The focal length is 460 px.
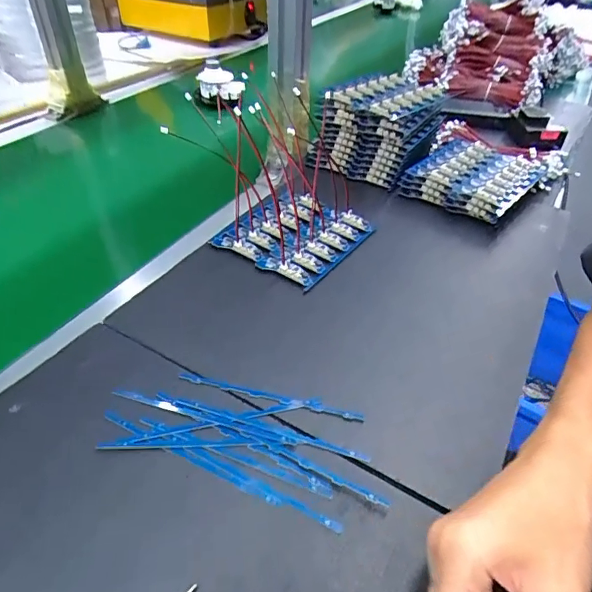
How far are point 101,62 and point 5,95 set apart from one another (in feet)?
0.620

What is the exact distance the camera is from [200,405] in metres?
0.375

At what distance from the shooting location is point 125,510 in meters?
0.325

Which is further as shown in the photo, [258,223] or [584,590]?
[258,223]

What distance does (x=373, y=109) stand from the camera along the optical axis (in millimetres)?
620

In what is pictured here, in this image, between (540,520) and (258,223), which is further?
(258,223)

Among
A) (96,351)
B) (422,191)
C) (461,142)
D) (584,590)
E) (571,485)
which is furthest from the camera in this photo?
(461,142)

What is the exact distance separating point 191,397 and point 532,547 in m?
0.257

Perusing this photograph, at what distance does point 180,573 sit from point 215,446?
8.7 cm

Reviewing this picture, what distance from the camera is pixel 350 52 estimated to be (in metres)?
1.733

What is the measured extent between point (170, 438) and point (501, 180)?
1.708 ft

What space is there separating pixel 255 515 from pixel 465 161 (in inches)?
21.65

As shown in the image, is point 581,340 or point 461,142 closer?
point 581,340

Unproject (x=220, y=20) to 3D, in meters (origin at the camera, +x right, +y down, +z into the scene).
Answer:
(-0.164, -0.599, 1.010)

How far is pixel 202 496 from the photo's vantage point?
0.327m

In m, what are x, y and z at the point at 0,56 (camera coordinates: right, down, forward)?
(-0.496, -0.402, 0.779)

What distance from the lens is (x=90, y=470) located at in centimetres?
34.7

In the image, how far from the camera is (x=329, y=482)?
0.332 meters

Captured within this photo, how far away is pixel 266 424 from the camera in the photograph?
365 millimetres

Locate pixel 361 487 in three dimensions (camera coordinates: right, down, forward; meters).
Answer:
(0.046, 0.135, 0.327)

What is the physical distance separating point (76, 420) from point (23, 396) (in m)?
0.046

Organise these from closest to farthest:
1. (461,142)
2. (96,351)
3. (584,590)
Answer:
(584,590) → (96,351) → (461,142)

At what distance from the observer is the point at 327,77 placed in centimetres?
186.0
